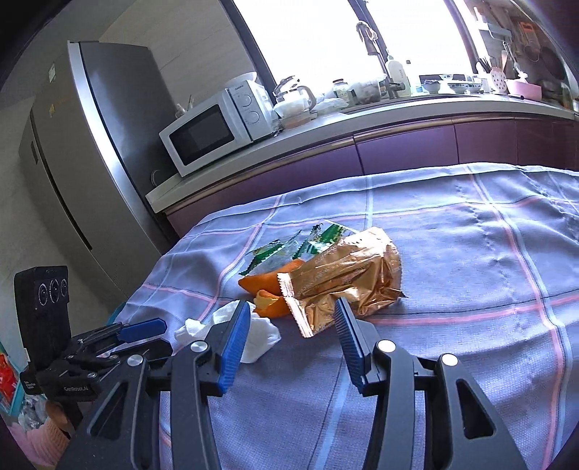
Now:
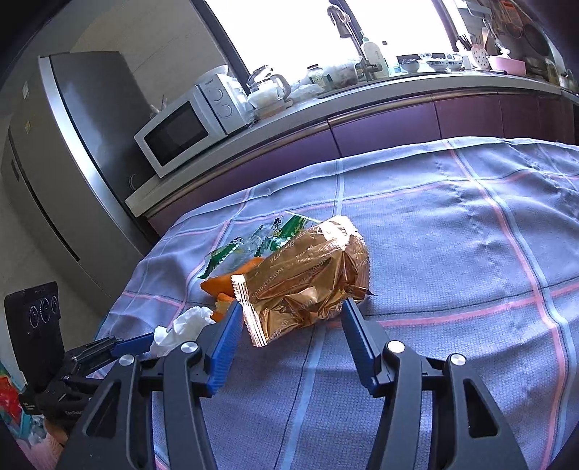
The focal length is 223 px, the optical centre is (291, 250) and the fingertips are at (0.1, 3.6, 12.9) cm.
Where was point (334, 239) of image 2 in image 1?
[373, 247]
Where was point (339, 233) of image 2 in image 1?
[377, 242]
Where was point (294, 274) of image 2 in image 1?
[338, 275]
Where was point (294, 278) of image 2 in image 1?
[338, 279]
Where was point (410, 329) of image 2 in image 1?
[435, 326]
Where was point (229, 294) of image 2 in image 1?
[270, 291]
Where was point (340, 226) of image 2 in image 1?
[377, 236]
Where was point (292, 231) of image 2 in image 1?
[330, 238]
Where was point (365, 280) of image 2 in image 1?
[398, 283]
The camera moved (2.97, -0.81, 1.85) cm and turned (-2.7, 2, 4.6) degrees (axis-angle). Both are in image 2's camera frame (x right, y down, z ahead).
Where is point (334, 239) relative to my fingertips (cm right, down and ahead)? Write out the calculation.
Same point in image 1: (373, 247)
Lens distortion: too large to triangulate
Depth ~ 15.9 cm
Right of the camera = (x - centre x) * depth / focal length = (334 - 291) * 15.9 / 223 = 3.1 cm
Down from the camera = (y - centre y) * depth / focal length = (239 - 250) * 15.9 / 223 = -0.8 cm
Offset = (right, down, depth) - fingertips = (3.1, -0.8, 15.9) - (0.1, 3.6, 12.9) = (3.0, -4.4, 3.0) cm
Would the fingertips close on that exact spot? no
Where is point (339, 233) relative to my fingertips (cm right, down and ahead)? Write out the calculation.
Same point in image 1: (377, 242)
Lens distortion: too large to triangulate
Depth ~ 16.4 cm
Right of the camera = (x - centre x) * depth / focal length = (339 - 291) * 16.4 / 223 = 3.5 cm
Down from the camera = (y - centre y) * depth / focal length = (233 - 250) * 16.4 / 223 = -1.3 cm
Offset = (right, down, depth) - fingertips = (3.5, -1.3, 16.4) - (0.1, 3.6, 12.9) = (3.4, -4.9, 3.5) cm
Would the fingertips close on that exact spot? no
